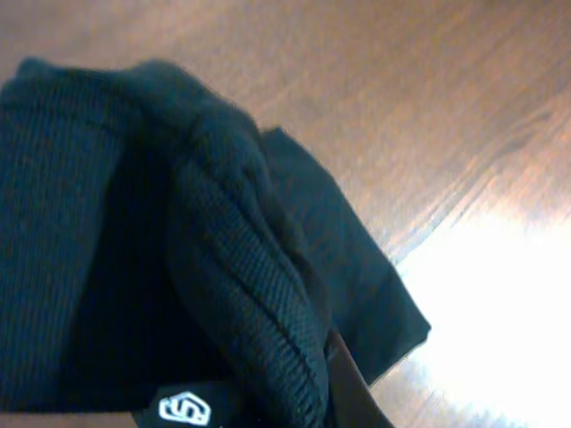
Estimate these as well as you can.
[INFO] excess range of pixel x=233, y=55 relative to pixel x=458, y=331: 4.4 cm
[INFO] farther of pixel x=490, y=61 and pixel x=98, y=52: pixel x=490, y=61
[INFO] pixel x=490, y=61 ↔ pixel x=233, y=55 distance: 26.0 cm
[INFO] depth of pixel x=532, y=206: 33.6 cm
[INFO] pixel x=485, y=199 z-depth: 33.0 cm
[INFO] distance camera to pixel x=312, y=24: 35.7 cm
[INFO] measured distance pixel x=485, y=199 to pixel x=312, y=24: 22.5 cm
